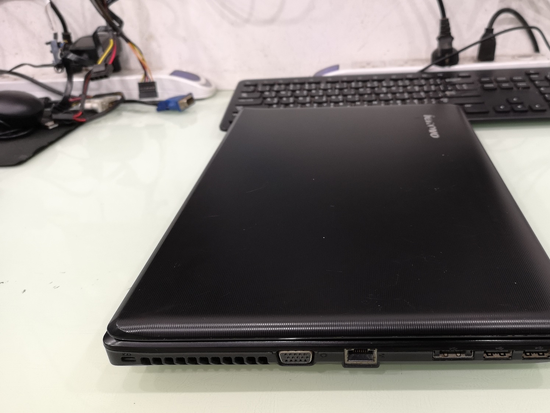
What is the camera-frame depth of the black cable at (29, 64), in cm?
70.8
